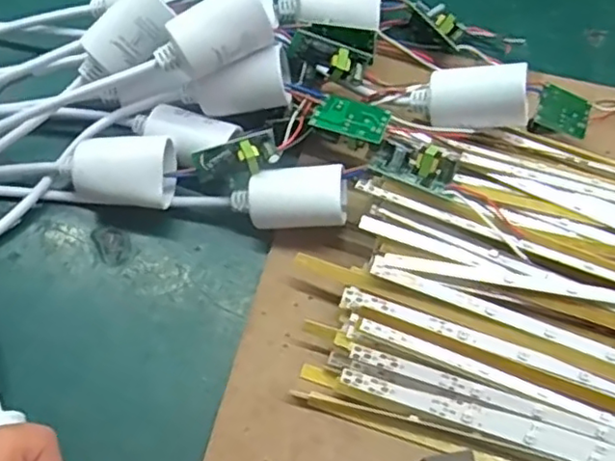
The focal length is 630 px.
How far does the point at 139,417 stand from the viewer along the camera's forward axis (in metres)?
0.26

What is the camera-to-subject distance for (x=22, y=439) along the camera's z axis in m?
0.23

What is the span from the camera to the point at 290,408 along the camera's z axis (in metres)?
0.27

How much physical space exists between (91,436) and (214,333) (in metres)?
0.07

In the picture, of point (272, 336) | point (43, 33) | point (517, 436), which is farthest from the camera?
point (43, 33)

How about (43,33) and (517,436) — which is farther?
(43,33)

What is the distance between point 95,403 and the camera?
0.26 m

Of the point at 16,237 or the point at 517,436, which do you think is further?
the point at 16,237

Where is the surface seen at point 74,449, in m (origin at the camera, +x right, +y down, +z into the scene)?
(-0.093, 0.087, 0.252)

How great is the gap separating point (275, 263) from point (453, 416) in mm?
104

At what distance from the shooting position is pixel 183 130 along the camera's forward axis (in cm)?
30.6

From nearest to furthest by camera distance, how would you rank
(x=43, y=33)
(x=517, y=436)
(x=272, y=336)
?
(x=517, y=436) → (x=272, y=336) → (x=43, y=33)

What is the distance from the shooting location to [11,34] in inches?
13.44

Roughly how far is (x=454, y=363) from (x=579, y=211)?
0.293 ft

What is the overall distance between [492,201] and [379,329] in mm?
76

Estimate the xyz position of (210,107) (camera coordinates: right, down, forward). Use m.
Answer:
(-0.047, -0.060, 0.308)

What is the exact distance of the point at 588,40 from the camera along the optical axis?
1.217ft

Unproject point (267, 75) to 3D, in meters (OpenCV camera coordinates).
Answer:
(-0.019, -0.072, 0.297)

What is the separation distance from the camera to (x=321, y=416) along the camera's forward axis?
266 millimetres

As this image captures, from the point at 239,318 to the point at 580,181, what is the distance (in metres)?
0.17

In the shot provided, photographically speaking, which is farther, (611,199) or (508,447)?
(611,199)

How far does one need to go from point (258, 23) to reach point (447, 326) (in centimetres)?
15.7

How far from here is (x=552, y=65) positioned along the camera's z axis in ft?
1.17
